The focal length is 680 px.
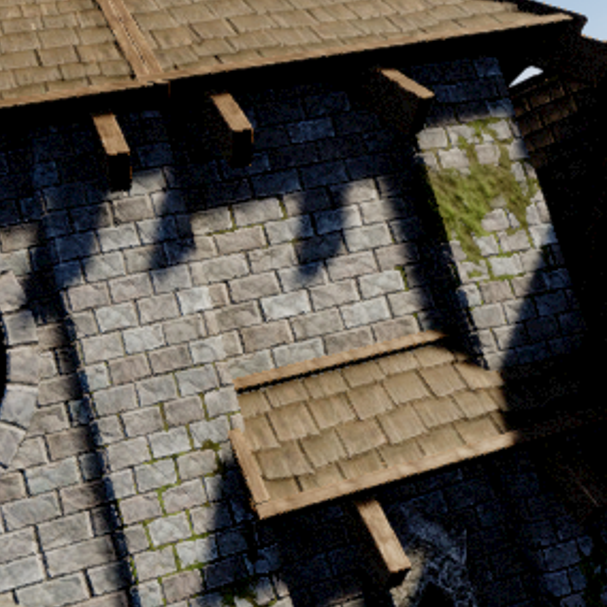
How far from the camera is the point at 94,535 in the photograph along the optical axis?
4.32 meters

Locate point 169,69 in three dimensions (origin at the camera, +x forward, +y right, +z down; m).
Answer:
(4.97, -0.99, -1.67)

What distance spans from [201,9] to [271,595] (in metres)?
4.58

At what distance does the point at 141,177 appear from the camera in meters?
4.91

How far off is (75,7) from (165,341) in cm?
297

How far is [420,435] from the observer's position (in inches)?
193

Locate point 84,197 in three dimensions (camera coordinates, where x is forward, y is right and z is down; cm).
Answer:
(474, -157, -75)

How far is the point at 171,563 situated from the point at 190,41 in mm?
3838

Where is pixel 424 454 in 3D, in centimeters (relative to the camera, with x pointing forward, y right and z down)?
(478, 81, 105)

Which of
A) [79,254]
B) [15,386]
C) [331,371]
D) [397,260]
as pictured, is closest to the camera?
[15,386]

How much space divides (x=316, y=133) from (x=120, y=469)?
3074 millimetres

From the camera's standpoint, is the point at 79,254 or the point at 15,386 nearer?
the point at 15,386

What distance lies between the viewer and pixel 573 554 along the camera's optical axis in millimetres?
5237

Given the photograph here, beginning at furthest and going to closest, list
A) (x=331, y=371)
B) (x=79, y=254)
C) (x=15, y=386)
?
(x=331, y=371) > (x=79, y=254) > (x=15, y=386)

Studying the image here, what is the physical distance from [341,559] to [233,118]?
3206 mm

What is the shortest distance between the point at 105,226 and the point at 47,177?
532 millimetres

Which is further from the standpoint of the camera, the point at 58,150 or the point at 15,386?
the point at 58,150

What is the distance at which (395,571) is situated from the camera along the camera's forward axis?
4.23 meters

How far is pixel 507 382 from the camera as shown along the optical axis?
17.6 ft

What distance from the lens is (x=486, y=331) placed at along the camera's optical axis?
17.9 feet

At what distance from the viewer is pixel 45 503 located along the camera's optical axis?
4.27 metres

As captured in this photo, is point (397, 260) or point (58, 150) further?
point (397, 260)

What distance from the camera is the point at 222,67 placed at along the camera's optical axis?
490 centimetres
